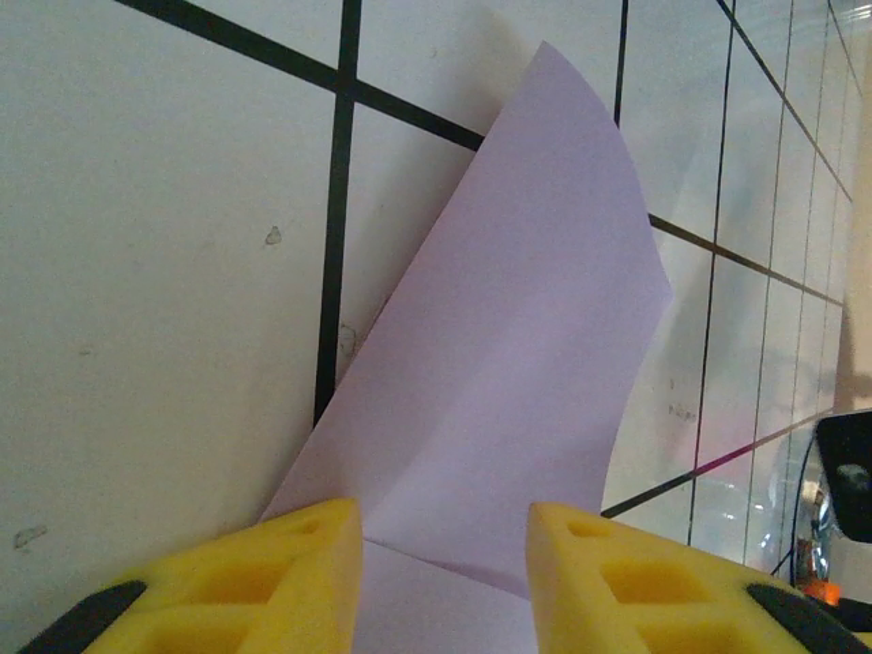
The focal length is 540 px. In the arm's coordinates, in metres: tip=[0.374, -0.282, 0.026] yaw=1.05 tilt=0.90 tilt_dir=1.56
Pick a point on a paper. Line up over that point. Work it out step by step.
Paper: pixel (477, 408)
Where the gripper would land: (382, 503)
Gap right in the image ≈ 0.029 m
Gap up in the image ≈ 0.014 m
Image right, in the arm's axes = (cos(yaw), sin(yaw)) = (cos(1.05), sin(1.05)) = (0.498, 0.867)
Image up, in the arm's axes = (-sin(yaw), cos(yaw)) = (-0.867, 0.498)
Move = gap right × image right + gap up × image up = 0.029 × (0.498, 0.867) + 0.014 × (-0.867, 0.498) = (0.002, 0.032) m
Goal = tip + move = (0.374, -0.282) + (0.002, 0.032) = (0.376, -0.250) m
Length of the move = √(0.002² + 0.032²) = 0.032 m
Lined up to begin with (within 0.02 m)? 0.032 ≥ 0.02, so no
